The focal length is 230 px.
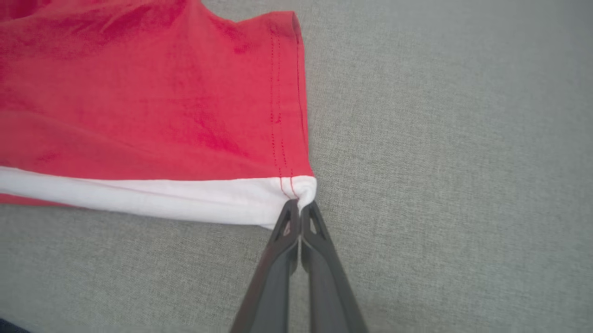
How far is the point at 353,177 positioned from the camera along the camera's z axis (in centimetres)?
13.3

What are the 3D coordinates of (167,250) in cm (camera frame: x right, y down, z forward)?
(-7.3, 3.7, 12.9)

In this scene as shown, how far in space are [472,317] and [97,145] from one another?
241mm

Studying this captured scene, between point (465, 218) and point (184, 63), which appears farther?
point (184, 63)

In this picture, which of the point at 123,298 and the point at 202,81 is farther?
the point at 202,81

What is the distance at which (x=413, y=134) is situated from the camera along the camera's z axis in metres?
0.139

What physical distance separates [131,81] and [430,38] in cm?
21.3

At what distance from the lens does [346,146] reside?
13.7 centimetres

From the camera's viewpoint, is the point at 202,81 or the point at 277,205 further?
the point at 202,81

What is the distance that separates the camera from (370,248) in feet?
0.421

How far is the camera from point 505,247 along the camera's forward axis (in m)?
0.127

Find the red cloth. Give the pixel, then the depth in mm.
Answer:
[138, 101], 148 mm

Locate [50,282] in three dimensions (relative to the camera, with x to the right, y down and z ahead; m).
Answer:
(-0.141, 0.056, 0.125)

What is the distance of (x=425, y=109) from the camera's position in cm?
14.3

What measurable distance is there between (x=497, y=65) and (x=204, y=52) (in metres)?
0.202

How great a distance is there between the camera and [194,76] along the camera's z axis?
0.149 m

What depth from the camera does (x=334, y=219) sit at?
0.130 metres

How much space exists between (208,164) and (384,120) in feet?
0.363
